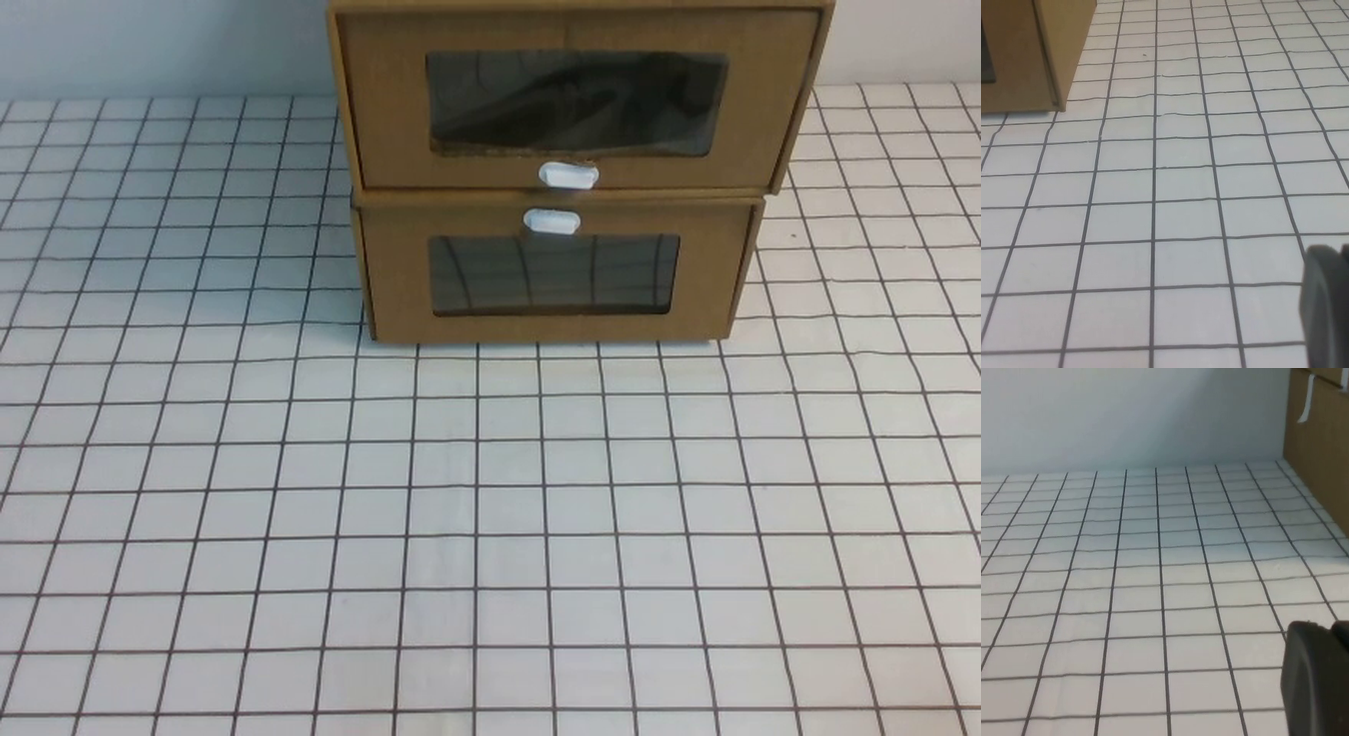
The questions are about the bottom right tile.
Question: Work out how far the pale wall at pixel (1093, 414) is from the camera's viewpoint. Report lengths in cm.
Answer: 67.6 centimeters

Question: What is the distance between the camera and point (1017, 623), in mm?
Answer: 393 millimeters

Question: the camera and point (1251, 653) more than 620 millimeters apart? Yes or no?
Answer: No

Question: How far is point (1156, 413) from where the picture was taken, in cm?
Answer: 68.0 centimeters

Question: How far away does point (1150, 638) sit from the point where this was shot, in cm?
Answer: 36.9 centimeters

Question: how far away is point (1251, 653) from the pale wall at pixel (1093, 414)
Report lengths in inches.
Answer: 18.1 inches

